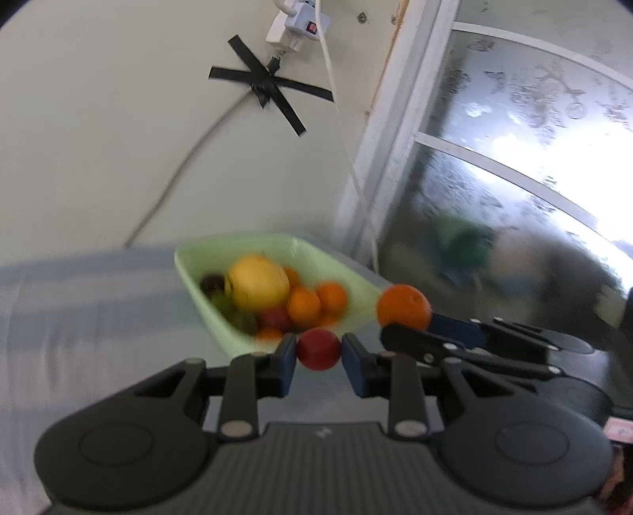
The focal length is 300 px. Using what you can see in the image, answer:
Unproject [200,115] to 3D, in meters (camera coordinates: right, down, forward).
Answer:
(-0.165, -0.210, 0.331)

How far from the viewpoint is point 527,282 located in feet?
1.39

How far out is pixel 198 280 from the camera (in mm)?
288

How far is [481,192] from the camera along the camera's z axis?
45.7 centimetres

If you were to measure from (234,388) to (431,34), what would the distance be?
673 mm

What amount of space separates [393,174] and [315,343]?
1.644 ft

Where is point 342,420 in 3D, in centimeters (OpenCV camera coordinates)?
(1.5, 11.6, 21.0)

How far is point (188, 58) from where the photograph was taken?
273 mm

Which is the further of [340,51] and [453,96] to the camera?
[453,96]

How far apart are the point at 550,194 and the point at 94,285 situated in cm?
65.2

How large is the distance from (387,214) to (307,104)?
0.28 metres

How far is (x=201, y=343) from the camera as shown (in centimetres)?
23.9

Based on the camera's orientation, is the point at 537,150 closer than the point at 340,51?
Yes

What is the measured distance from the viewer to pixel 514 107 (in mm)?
374

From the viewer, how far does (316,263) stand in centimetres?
35.6

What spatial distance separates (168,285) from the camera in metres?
0.30

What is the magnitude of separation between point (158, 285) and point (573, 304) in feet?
2.01

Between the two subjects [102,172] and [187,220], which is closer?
[102,172]

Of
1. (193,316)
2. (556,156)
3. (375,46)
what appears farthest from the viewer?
(375,46)

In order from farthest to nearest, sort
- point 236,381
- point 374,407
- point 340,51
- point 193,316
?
point 340,51 → point 193,316 → point 374,407 → point 236,381

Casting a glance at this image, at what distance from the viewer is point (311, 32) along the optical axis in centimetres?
29.6

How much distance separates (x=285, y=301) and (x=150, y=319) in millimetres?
134

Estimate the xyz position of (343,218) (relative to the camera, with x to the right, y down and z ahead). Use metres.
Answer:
(0.044, -0.112, 0.619)
